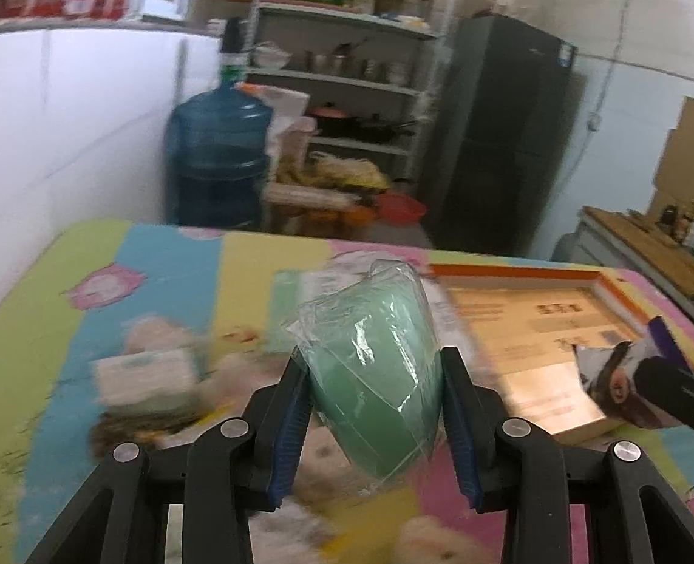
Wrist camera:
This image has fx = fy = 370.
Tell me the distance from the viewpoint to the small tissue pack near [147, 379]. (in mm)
168 millimeters.

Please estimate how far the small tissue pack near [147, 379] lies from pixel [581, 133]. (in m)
2.347 meters.

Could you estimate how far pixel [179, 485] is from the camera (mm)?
67 millimeters.

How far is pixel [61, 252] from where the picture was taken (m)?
0.353 meters.

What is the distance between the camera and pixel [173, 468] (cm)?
7.0 centimeters.

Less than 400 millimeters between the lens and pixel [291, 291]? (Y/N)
Y.

